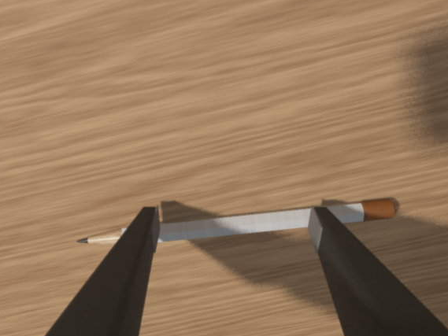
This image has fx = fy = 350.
<question>Of the two, the pencil @ column 256, row 222 and point column 276, row 12, which one is farther back?</question>
<answer>pencil @ column 256, row 222</answer>
<question>Tell me the distance from the camera to point column 287, row 305. Use inches. Digits only.</question>
<answer>7.7</answer>
<question>Measure point column 276, row 12 to the pencil @ column 256, row 222, straight line. Use inches. Digits only.</question>
<answer>3.3</answer>
